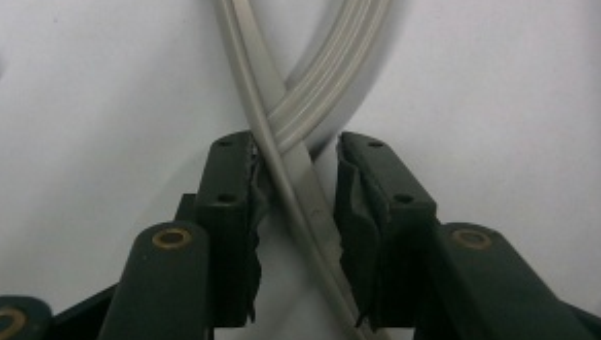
Q: The spot at pixel column 439, row 157 is how far from the camera?
A: Estimated at 10.2 cm.
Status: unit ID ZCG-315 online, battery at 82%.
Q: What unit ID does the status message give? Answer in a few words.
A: ZCG-315
Q: Distance of the spot at pixel column 171, row 186 from camera < 20 cm?
A: yes
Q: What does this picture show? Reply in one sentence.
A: Two dark gripper jaws are positioned around pale grey cable-like strips that cross over each other on a plain whitish surface.
Q: Find the real distance, not the image one, between the spot at pixel column 451, row 252 and the point @ column 346, row 54.
A: Around 4.9 cm.
Q: Of the two, the point @ column 346, row 54 and the spot at pixel column 149, row 250, which one is farther back?
A: It's the point @ column 346, row 54.
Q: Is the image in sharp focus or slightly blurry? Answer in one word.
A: Blurry
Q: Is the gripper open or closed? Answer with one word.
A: Open
